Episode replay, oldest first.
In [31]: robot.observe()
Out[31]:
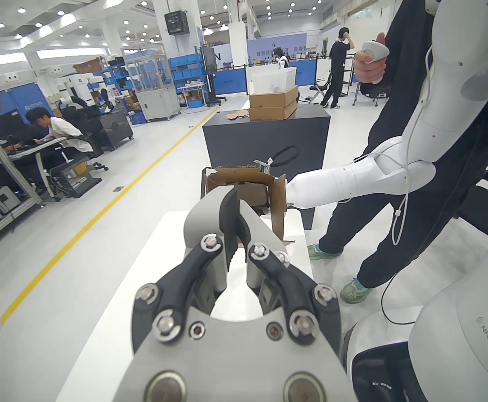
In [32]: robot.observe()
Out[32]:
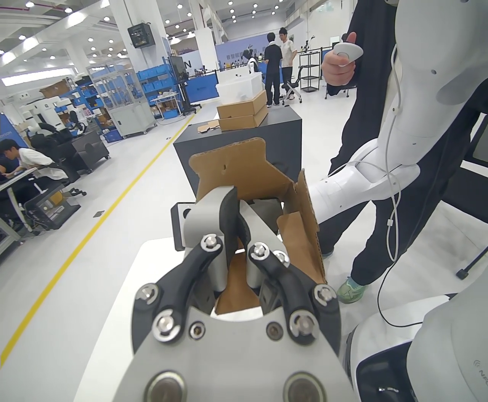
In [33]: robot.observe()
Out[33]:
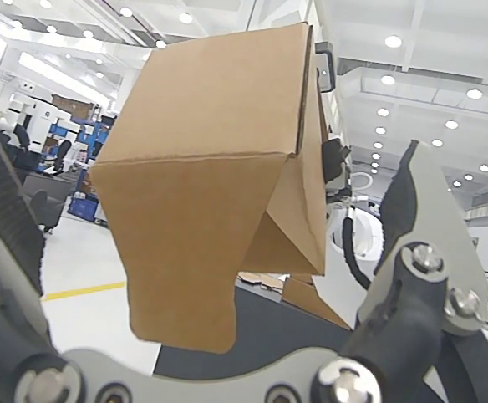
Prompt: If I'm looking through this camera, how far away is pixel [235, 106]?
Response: Roughly 0.153 meters.

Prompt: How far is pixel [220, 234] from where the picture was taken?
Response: Roughly 0.142 meters.

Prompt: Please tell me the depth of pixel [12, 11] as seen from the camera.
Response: Roughly 5.600 meters.

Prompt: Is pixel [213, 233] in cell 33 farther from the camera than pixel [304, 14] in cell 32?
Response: No.

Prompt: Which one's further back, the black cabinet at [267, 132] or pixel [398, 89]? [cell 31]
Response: The black cabinet at [267, 132].

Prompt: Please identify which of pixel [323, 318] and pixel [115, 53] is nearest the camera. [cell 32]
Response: Pixel [323, 318].

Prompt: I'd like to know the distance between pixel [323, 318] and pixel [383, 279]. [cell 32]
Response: Roughly 1.410 meters.

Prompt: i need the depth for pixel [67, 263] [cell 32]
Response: Roughly 1.687 meters.

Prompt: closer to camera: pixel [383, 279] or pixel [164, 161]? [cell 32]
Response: Pixel [383, 279].

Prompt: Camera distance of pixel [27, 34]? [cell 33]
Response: Roughly 5.575 meters.

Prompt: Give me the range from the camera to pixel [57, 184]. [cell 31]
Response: Roughly 2.242 meters.

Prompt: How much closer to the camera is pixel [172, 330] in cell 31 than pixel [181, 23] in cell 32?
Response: 5.504 meters.

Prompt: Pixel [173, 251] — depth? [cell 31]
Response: Roughly 0.654 meters.

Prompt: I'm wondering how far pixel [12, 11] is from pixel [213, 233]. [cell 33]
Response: Roughly 7.240 meters.

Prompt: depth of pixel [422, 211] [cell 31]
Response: Roughly 0.585 meters.

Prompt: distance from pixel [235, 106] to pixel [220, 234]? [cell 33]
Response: Roughly 0.049 meters.

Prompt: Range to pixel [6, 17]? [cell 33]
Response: Roughly 5.544 meters.

